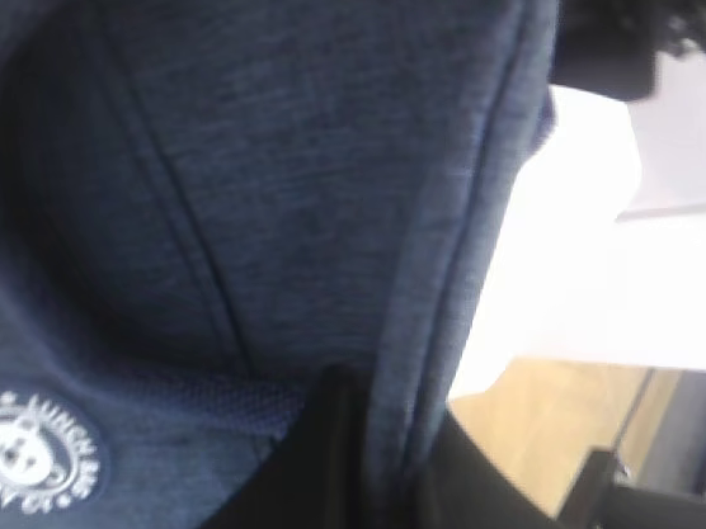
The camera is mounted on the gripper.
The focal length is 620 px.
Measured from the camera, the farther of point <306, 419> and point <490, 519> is point <306, 419>.
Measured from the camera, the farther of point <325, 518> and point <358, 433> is point <358, 433>.
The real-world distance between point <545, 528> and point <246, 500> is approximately 0.034 meters.
